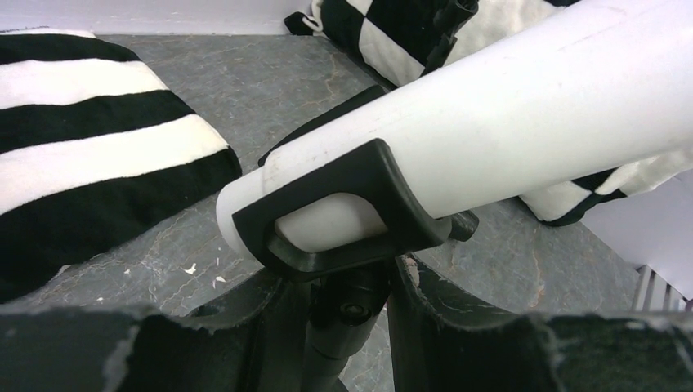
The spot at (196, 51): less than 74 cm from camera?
Yes
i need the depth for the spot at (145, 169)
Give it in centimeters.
30.2 cm.
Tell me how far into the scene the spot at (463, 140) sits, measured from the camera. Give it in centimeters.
I'd say 6.8 cm.
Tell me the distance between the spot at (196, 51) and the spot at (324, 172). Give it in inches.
Roughly 20.2 in.
